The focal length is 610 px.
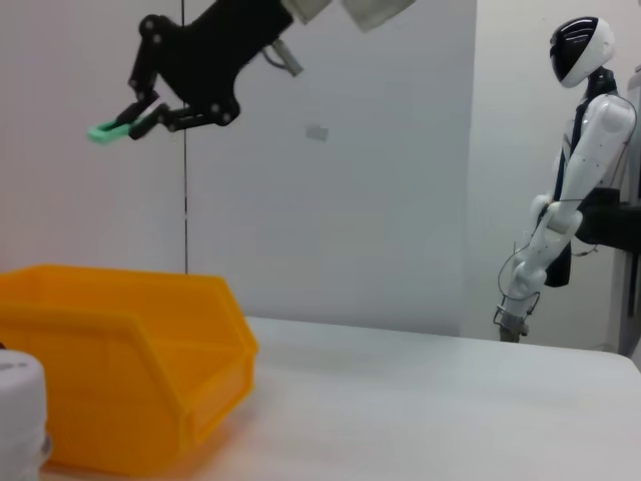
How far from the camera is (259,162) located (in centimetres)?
86.2

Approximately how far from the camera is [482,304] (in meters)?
2.422

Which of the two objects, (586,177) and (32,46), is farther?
(586,177)

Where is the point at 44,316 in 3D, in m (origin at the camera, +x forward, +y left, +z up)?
(0.416, 0.182, -0.049)

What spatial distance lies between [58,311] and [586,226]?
1761 millimetres

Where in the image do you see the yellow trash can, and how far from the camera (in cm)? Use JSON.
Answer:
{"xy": [130, 350], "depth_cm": 40.4}

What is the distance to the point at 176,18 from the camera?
861 millimetres

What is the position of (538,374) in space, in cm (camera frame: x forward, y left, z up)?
(64.8, -23.6, -13.8)

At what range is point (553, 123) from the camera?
2.275m

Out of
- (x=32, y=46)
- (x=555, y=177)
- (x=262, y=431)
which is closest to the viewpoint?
(x=262, y=431)

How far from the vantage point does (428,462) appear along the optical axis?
0.459 metres

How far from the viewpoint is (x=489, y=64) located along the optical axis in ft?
7.564

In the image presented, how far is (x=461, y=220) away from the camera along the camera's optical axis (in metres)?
0.797

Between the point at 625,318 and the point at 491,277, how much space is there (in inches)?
23.53

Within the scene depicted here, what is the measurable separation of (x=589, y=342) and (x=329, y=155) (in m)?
1.850

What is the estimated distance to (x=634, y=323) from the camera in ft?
6.021

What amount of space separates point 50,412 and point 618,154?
1684 millimetres

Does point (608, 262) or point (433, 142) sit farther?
point (608, 262)
